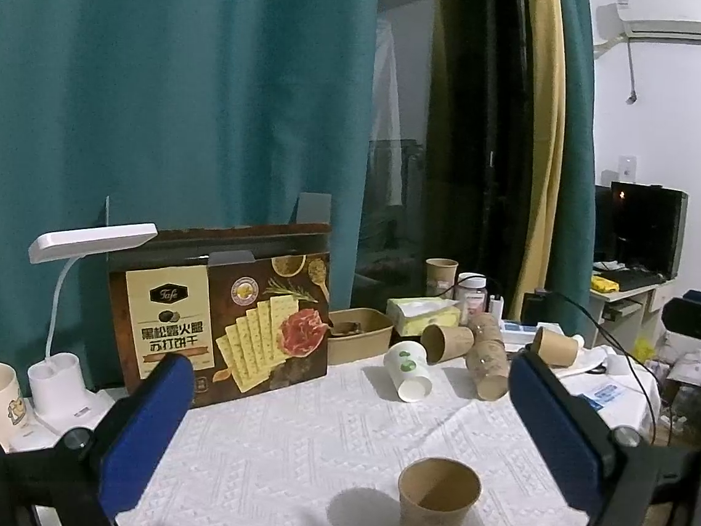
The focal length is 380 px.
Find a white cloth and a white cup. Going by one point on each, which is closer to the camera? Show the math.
White cloth: at (267, 514), depth ≈ 31.1 cm
White cup: at (407, 358), depth ≈ 56.5 cm
Compare the depths: 31.1 < 56.5
Answer: white cloth
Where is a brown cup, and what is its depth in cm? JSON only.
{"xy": [438, 489], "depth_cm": 29.8}
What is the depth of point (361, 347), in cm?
67.1
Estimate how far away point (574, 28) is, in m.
1.02
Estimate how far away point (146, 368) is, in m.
0.43
